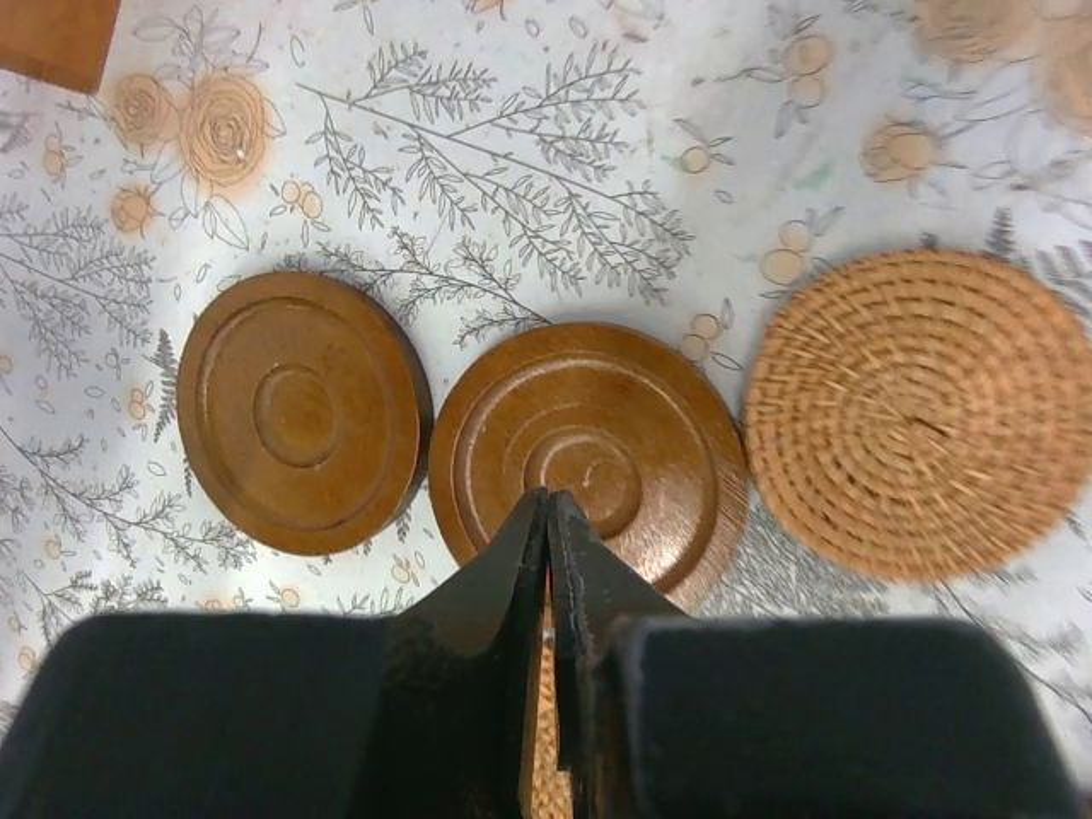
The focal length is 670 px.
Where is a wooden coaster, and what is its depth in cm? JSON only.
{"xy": [304, 405], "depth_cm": 25.6}
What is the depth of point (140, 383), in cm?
28.6
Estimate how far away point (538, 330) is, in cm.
22.1
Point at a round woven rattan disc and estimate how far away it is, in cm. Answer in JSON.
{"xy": [918, 393], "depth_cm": 19.6}
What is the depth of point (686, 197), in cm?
21.0
